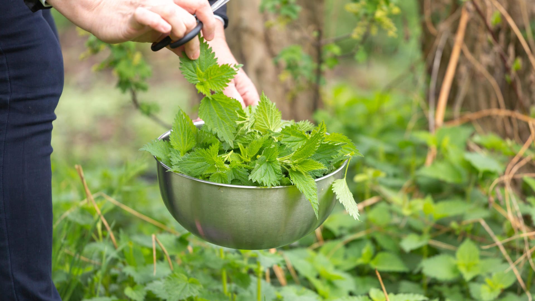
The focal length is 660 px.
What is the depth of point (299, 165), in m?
0.847
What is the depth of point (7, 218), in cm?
88.0
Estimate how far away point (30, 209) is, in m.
0.892
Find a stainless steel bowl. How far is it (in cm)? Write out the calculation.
Pixel: (243, 210)
Opposite edges: (164, 202), (326, 218)
Apparent span = √((326 - 164)² + (218 - 202)²) = 163 px
True span ≈ 21.0 cm
Distance from the camera = focal length × true span / apparent span = 660 × 21.0 / 163 = 85.0 cm
